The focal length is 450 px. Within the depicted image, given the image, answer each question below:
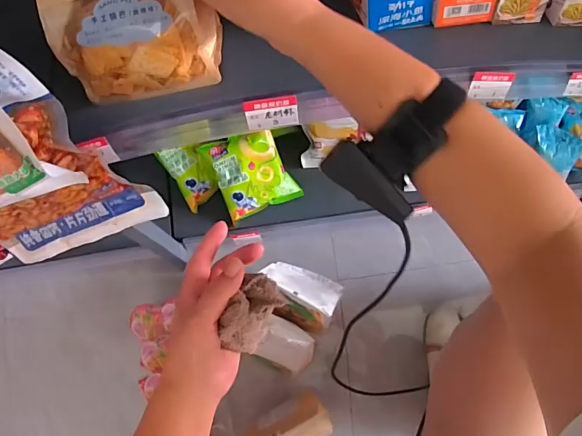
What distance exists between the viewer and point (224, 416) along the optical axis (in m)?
0.837

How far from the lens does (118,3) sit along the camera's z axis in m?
0.335

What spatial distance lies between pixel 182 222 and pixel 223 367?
49.8cm

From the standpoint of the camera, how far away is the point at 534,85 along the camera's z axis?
409mm

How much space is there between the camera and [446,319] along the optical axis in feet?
2.644

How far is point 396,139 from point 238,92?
189mm

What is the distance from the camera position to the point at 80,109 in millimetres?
446

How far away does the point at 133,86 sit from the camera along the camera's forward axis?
0.412 metres

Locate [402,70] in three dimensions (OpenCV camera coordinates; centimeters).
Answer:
(7.5, -9.5, 27.5)

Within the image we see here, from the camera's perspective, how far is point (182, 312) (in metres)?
0.369

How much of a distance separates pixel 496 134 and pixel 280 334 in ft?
1.552

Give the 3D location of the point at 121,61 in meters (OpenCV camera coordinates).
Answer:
(-0.146, -0.147, 0.373)

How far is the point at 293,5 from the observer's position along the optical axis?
28.6 centimetres

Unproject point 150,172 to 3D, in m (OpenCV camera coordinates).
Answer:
(-0.256, -0.088, 0.806)

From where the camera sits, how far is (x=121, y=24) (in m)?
0.342
